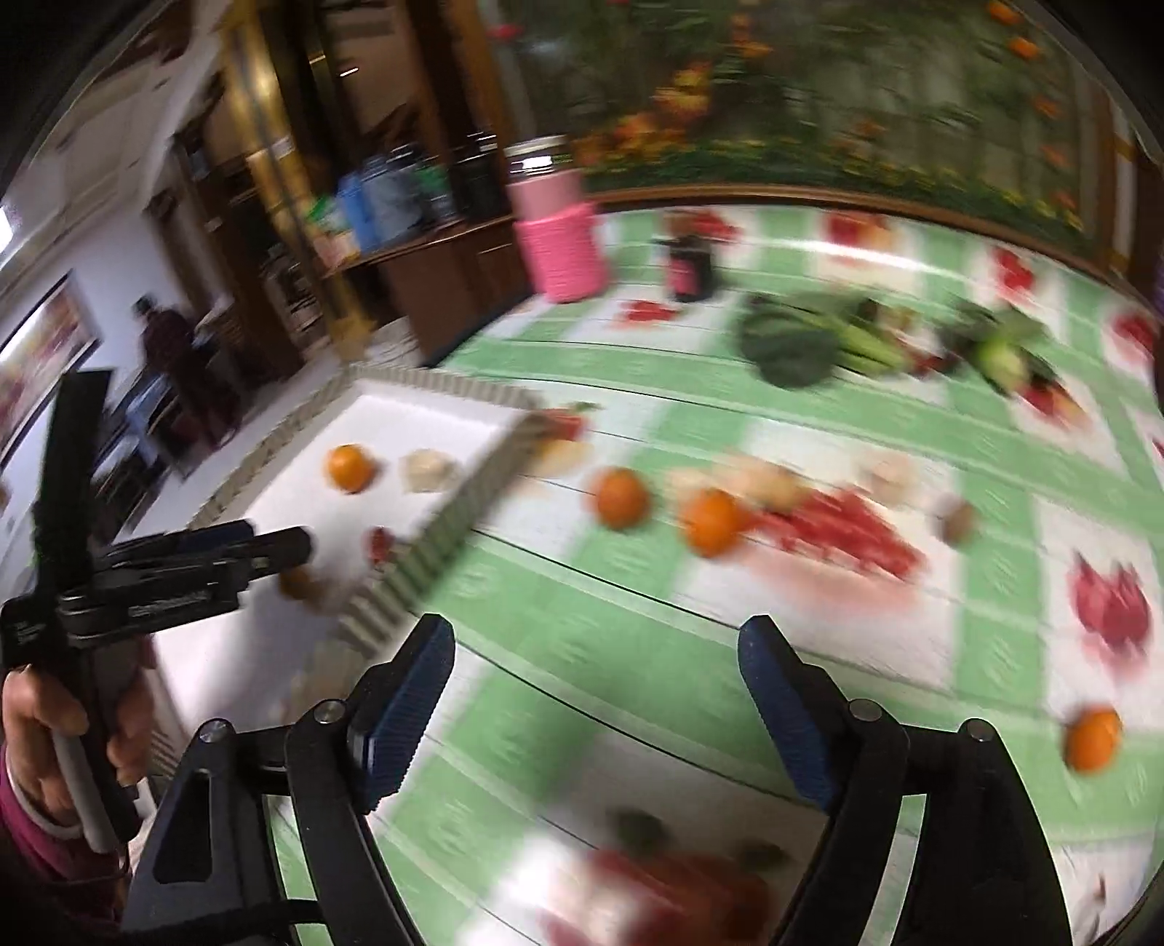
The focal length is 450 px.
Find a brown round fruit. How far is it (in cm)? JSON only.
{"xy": [349, 468], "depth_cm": 27.2}
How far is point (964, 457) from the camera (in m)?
0.203
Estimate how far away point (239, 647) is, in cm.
21.2
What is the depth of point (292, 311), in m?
3.387
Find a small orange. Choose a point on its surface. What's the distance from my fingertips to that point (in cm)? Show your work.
Where the fingertips would meet: at (597, 624), depth: about 12.9 cm
Small orange: at (620, 494), depth: about 21.0 cm
Forward = object depth - fingertip depth = 21.0 - 12.9 = 8.1 cm
Right of the fingertips: about 1.1 cm
Down from the fingertips: about -4.0 cm
Total distance = sqrt(forward^2 + right^2 + down^2) = sqrt(8.1^2 + 1.1^2 + (-4.0)^2) = 9.1 cm
